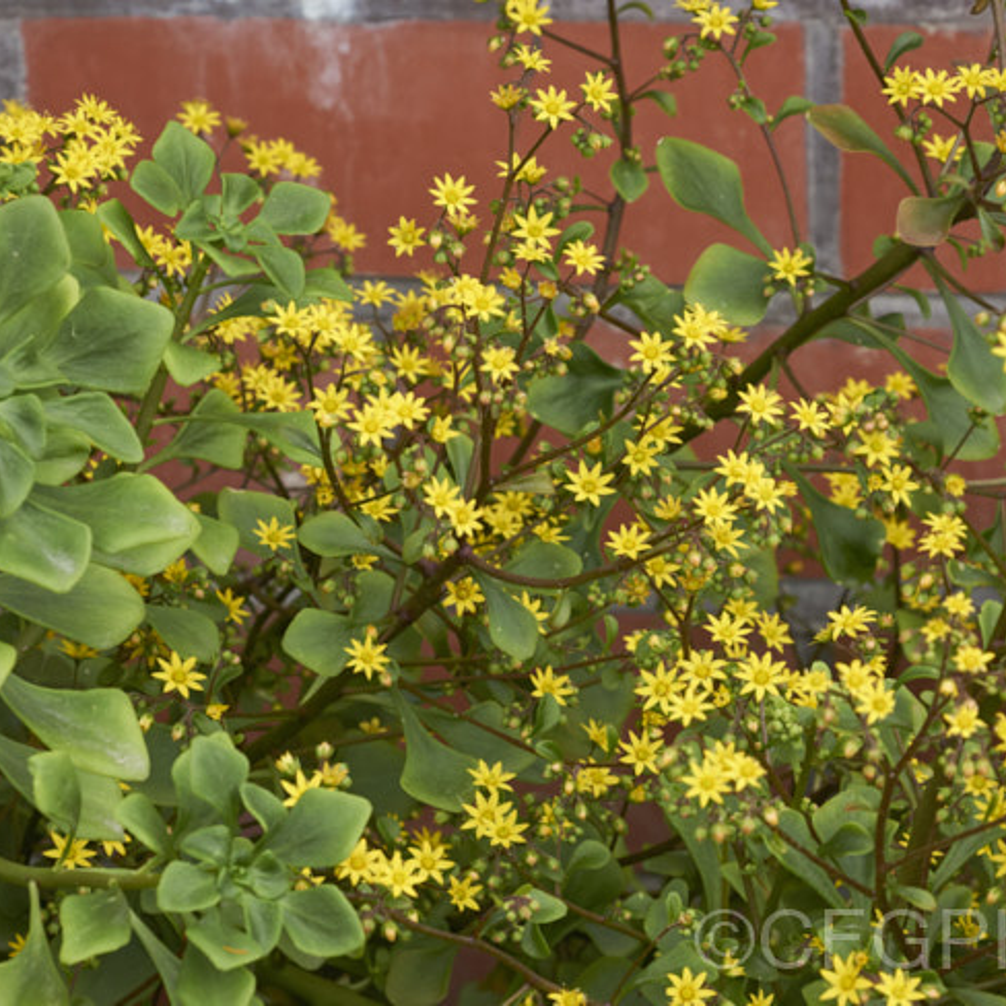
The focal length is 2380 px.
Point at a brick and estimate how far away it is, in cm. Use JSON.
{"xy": [403, 110], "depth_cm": 76.5}
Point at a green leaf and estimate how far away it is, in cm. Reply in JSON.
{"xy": [69, 609], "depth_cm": 54.7}
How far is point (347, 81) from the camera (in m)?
0.763
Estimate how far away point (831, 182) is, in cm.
76.7
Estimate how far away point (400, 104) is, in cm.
76.4
